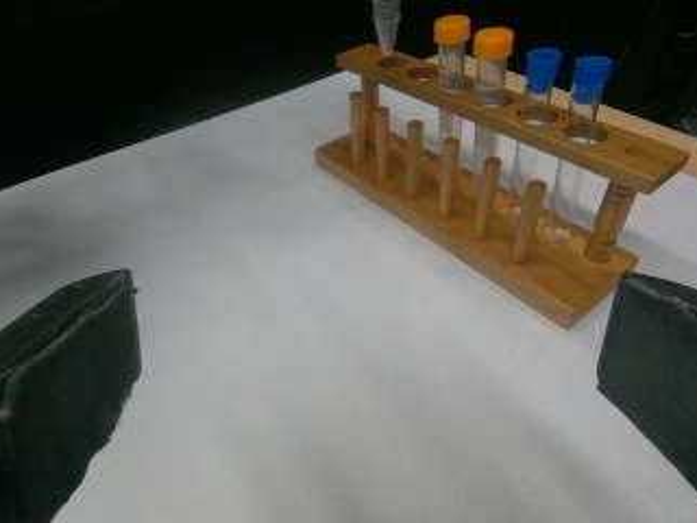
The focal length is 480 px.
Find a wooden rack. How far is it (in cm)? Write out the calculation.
Position in the image: (563, 275)
Edges: (461, 257), (517, 94)
Span in the image = √((517 - 461)² + (257 - 94)²) = 172 px
Real span ≈ 10.5 cm
Depth = focal length · real span / span in the image = 480 · 10.5 / 172 = 29.3 cm
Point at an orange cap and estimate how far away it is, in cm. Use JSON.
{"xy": [495, 38], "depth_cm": 26.0}
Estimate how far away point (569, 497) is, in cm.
20.2
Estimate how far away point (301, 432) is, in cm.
23.5
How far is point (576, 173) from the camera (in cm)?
26.7
